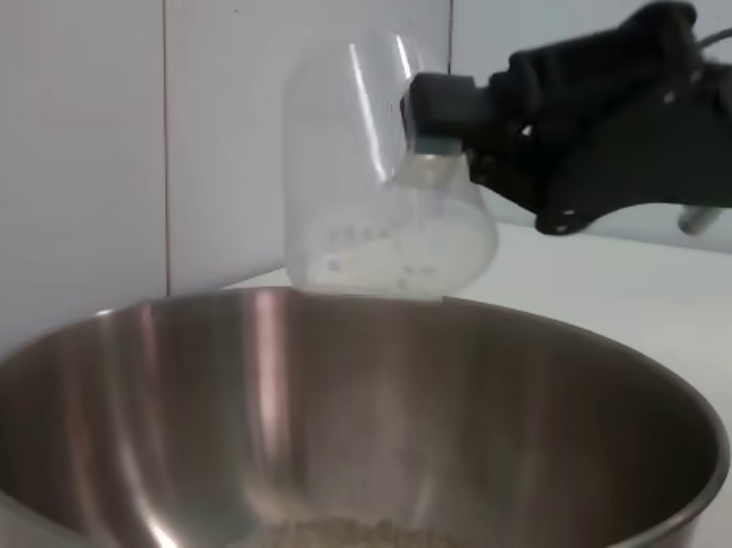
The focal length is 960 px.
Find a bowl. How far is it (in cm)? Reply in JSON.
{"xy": [211, 421], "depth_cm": 36.1}
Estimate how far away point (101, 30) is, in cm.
60.9
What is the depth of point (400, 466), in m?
0.36
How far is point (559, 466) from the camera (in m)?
0.32
